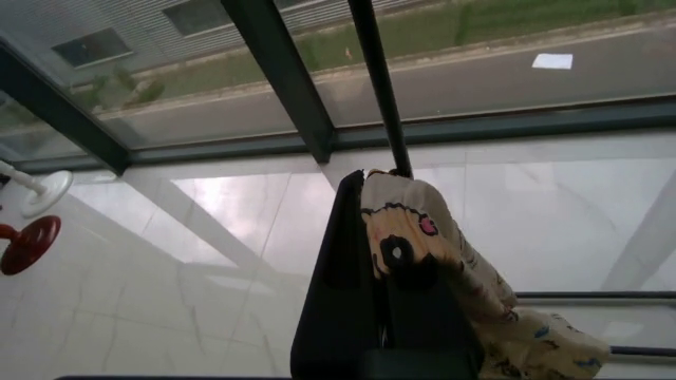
Operator: Between pixel column 565, row 282 and pixel column 628, row 87, how much farther out is the latter?
A. 30 centimeters B. 15 centimeters C. 11 centimeters D. 21 centimeters
Robot: B. 15 centimeters
Operator: What's the depth of pixel column 321, row 217 in this frame?
A. 526 centimeters B. 141 centimeters C. 73 centimeters D. 272 centimeters
Robot: B. 141 centimeters
Operator: Could you tell me how far apart pixel column 663, row 70 and pixel column 321, row 217 really are?
A. 125 centimeters B. 29 centimeters C. 77 centimeters D. 47 centimeters
Robot: A. 125 centimeters
